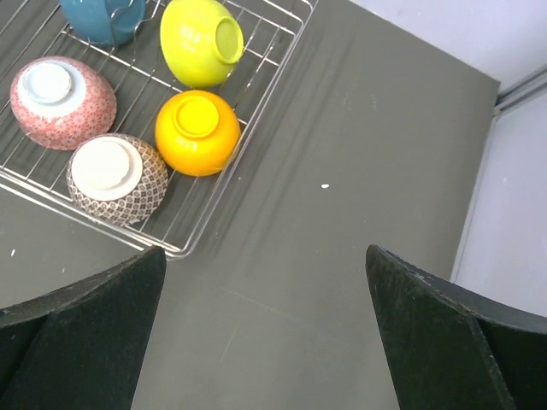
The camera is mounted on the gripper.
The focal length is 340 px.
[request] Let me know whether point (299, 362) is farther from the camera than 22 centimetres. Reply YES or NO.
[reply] YES
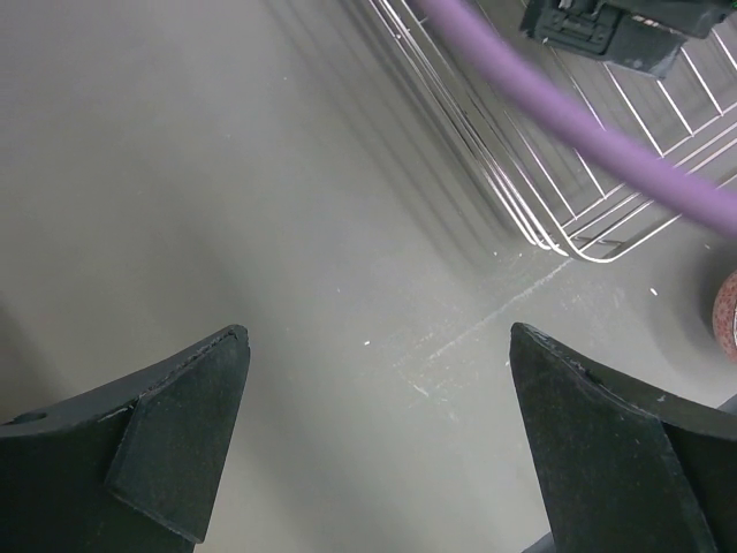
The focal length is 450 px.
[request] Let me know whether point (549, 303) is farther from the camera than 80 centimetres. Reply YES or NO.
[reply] NO
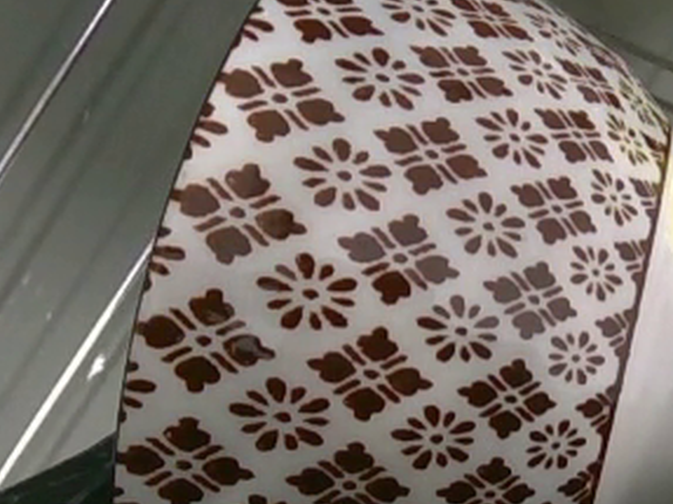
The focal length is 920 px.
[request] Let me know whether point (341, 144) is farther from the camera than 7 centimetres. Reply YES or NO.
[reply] YES
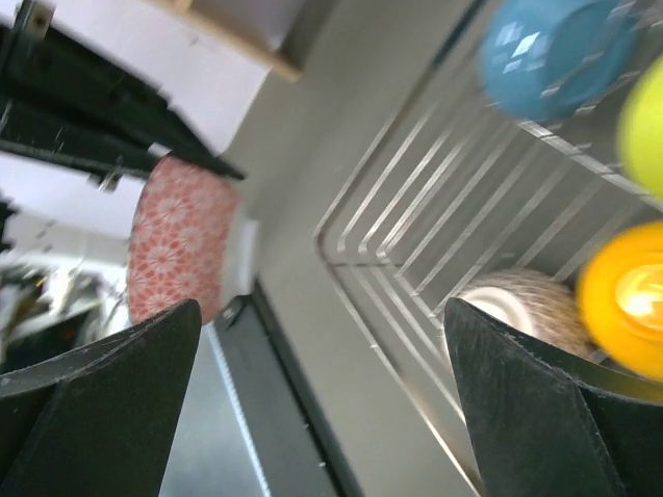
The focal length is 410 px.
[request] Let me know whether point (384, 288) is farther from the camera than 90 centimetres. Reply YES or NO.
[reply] NO
